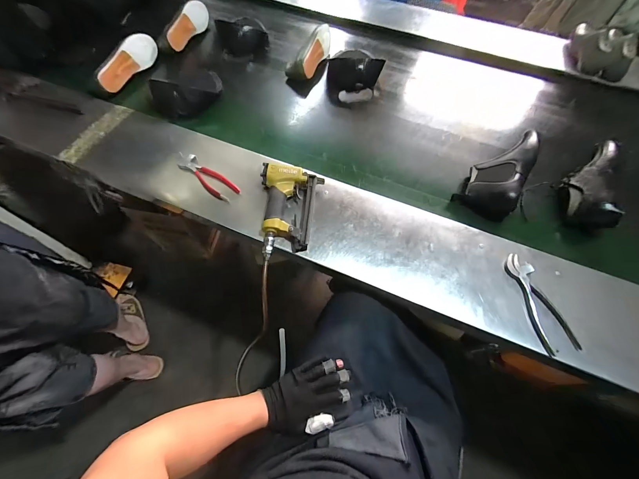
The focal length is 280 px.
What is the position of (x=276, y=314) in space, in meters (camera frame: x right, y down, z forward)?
(-0.195, 0.346, 1.282)

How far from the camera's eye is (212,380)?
1.168 m

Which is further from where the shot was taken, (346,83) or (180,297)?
(180,297)

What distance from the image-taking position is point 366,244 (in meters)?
0.607

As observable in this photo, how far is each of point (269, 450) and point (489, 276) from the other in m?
0.525

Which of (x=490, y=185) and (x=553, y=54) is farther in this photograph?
(x=553, y=54)

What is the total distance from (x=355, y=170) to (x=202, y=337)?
99.7cm

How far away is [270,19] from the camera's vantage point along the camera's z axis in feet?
3.891

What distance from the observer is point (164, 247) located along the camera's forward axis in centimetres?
127.6

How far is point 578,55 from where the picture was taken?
94.6 centimetres

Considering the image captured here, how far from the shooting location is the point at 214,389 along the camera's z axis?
115.3 cm

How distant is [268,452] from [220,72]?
1.189 metres

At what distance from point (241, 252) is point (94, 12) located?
1.038 metres

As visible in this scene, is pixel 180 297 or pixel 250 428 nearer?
pixel 250 428

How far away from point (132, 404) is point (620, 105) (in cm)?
191.6

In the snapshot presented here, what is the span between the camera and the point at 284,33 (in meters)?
1.144

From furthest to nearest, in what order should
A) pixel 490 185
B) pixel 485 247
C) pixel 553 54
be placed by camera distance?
pixel 553 54, pixel 490 185, pixel 485 247

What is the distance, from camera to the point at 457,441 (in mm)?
546

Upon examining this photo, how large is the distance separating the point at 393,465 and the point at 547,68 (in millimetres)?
1400

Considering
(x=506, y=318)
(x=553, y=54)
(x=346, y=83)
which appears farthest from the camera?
(x=553, y=54)

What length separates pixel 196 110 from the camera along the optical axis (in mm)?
832

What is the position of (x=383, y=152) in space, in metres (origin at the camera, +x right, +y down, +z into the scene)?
(0.187, -0.252, 0.809)

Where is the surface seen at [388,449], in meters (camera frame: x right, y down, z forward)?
(0.116, 0.353, 0.469)
